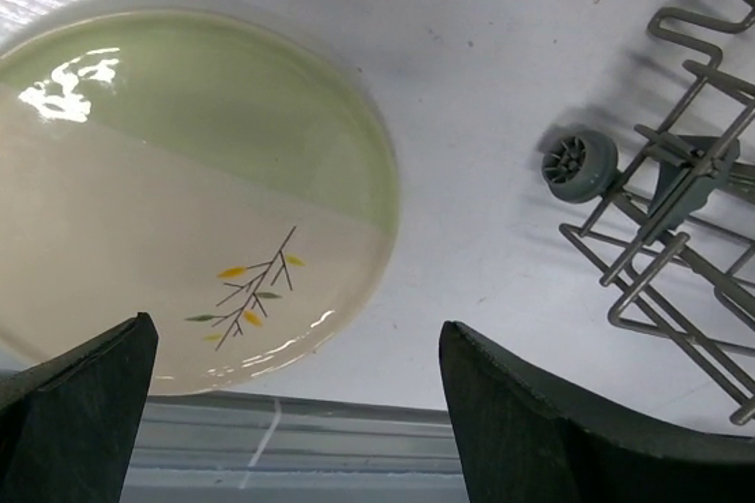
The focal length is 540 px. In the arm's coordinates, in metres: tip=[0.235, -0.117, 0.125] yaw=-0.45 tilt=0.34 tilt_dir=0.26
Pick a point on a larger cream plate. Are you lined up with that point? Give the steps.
Larger cream plate: at (177, 166)
Where the gripper would land: (240, 156)
Gap right in the image ≈ -0.028 m
Gap up in the image ≈ -0.002 m
Image right, in the arm's axes = (cos(yaw), sin(yaw)) = (cos(-0.45), sin(-0.45)) = (0.900, -0.435)
Image up, in the arm's axes = (-sin(yaw), cos(yaw)) = (0.435, 0.900)
Move = gap right * image right + gap up * image up = -0.028 * (0.900, -0.435) + (-0.002) * (0.435, 0.900) = (-0.026, 0.010) m
Target = tip + move = (0.235, -0.117) + (-0.026, 0.010) = (0.209, -0.107) m
Distance to move = sqrt((-0.026)^2 + 0.010^2) = 0.028 m
Lined up (within 0.02 m)? 0.028 >= 0.02, so no
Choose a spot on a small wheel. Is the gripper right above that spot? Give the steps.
Small wheel: at (581, 161)
Where the gripper would land: (240, 156)
Gap right in the image ≈ 0.157 m
Gap up in the image ≈ -0.008 m
Image right, in the arm's axes = (cos(yaw), sin(yaw)) = (cos(-0.45), sin(-0.45)) = (0.900, -0.435)
Image up, in the arm's axes = (-sin(yaw), cos(yaw)) = (0.435, 0.900)
Move = gap right * image right + gap up * image up = 0.157 * (0.900, -0.435) + (-0.008) * (0.435, 0.900) = (0.138, -0.075) m
Target = tip + move = (0.235, -0.117) + (0.138, -0.075) = (0.373, -0.192) m
Distance to move = sqrt(0.138^2 + (-0.075)^2) = 0.157 m
Lined up (within 0.02 m)? 0.157 >= 0.02, so no
